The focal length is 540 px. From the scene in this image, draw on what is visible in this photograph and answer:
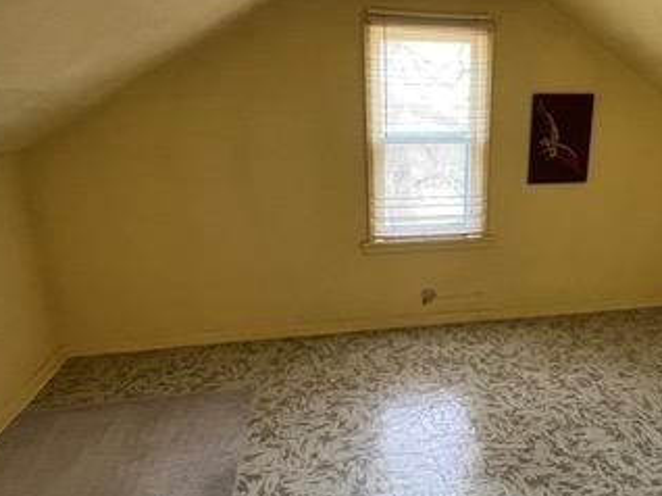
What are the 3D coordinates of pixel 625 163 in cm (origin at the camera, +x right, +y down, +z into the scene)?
(210, -60, 353)

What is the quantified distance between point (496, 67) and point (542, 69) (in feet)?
1.05

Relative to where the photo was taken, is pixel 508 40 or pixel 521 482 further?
pixel 508 40

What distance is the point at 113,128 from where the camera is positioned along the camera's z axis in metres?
3.33

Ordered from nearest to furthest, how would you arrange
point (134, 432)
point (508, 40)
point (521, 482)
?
point (521, 482)
point (134, 432)
point (508, 40)

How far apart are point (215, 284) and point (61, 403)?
3.30 feet

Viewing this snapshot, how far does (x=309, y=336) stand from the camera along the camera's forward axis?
11.9 feet

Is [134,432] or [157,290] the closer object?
[134,432]

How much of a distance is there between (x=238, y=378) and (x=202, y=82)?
66.0 inches

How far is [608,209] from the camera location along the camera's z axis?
142 inches

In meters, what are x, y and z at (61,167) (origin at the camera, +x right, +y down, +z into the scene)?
(-1.42, -0.42, 3.36)

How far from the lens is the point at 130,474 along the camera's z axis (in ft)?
7.84

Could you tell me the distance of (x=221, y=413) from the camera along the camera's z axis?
9.11ft

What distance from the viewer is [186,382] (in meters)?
3.15

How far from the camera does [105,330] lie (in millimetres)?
3590

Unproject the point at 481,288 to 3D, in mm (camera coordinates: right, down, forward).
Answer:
(1086, 289, 3670)

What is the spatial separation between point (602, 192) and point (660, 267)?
0.81 meters

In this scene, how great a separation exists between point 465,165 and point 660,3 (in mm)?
1434

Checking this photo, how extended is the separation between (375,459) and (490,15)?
266 cm

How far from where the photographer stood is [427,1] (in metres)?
3.25

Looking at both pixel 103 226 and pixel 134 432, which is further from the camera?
pixel 103 226

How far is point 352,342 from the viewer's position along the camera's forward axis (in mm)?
3499

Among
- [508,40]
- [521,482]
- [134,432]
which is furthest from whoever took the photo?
[508,40]
